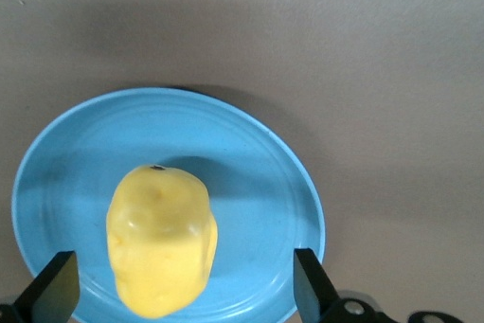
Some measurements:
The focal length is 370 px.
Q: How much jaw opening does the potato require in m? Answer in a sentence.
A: In reality, the potato is 0.06 meters wide.
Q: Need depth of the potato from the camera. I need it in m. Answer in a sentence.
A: From the viewpoint of this photo, the potato is 0.20 meters away.
